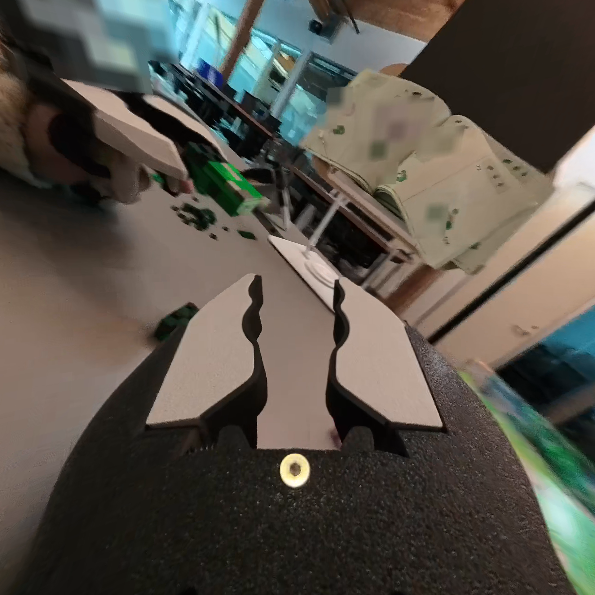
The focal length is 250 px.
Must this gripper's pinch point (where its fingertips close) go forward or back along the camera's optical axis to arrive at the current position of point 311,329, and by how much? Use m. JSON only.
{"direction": "forward", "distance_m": 0.176}

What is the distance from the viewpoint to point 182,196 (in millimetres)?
388

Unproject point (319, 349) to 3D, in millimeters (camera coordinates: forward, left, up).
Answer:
(295, -26, -61)

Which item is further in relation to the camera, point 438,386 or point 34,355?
point 34,355

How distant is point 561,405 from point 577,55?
12.043 feet

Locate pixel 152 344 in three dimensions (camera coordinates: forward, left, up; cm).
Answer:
(16.9, 9.8, -3.2)

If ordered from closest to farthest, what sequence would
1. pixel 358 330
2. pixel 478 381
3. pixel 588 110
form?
pixel 358 330
pixel 478 381
pixel 588 110

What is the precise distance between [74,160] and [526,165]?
540 mm

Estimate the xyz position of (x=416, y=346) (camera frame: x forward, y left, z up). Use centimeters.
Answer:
(8.4, -4.0, -1.6)

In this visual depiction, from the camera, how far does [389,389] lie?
0.07 meters

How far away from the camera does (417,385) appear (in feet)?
0.23

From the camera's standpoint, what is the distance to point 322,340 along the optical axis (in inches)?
12.41

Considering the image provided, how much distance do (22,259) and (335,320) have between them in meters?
0.20

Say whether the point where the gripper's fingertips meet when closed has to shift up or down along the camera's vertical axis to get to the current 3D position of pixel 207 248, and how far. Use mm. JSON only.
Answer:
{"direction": "up", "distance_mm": 51}

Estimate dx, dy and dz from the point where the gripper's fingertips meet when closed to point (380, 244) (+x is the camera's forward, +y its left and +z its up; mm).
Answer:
(1554, -561, 350)

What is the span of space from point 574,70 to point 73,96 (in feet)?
2.01

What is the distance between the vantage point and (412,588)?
3.7 centimetres

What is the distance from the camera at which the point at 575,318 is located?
2.72 m

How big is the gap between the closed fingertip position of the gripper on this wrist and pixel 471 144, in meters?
0.41

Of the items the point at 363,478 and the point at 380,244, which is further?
the point at 380,244

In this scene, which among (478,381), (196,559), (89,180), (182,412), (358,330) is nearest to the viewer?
(196,559)

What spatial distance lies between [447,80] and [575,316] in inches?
139.02

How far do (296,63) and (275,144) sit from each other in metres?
3.16

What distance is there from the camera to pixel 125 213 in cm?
26.4

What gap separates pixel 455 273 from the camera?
325.3 centimetres

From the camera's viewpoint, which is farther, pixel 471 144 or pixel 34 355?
pixel 471 144

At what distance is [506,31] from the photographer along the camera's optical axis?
15.39 inches
